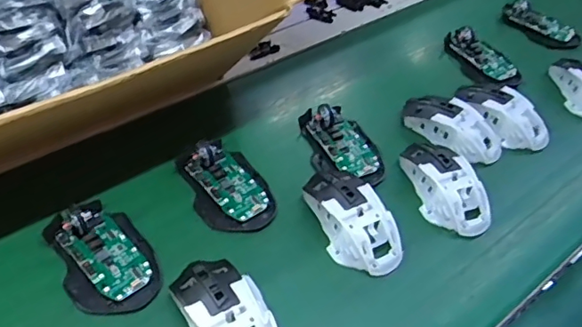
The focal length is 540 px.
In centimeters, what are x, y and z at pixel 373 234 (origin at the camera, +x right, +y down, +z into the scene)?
(7.4, 6.4, 48.2)

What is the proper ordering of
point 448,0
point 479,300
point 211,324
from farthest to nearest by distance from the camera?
1. point 448,0
2. point 479,300
3. point 211,324

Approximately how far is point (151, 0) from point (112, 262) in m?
0.29

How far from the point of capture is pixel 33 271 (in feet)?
1.47

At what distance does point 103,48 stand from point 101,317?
0.27 m

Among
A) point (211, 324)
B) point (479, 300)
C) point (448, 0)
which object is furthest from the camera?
point (448, 0)

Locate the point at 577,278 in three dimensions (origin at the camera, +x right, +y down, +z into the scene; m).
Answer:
(0.267, 0.107, 0.499)

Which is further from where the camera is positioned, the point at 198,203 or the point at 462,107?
the point at 462,107

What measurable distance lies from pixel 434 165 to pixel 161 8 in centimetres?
33.7

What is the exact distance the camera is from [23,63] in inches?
20.41

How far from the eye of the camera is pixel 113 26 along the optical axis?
561mm

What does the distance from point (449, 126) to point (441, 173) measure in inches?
2.91

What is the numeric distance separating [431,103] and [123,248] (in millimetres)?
358

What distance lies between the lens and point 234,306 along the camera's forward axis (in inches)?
16.14

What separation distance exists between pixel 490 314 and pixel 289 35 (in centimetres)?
42.3

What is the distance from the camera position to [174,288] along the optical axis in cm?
42.9

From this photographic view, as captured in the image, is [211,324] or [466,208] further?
[466,208]

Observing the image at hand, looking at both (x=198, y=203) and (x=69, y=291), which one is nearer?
(x=69, y=291)

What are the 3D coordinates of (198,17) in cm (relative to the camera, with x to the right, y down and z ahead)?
(-10.3, -16.3, 59.6)

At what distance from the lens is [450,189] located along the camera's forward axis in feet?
1.68

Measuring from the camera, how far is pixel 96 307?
1.413ft

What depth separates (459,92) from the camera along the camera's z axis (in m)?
0.63

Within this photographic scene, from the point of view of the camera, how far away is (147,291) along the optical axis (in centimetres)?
44.2
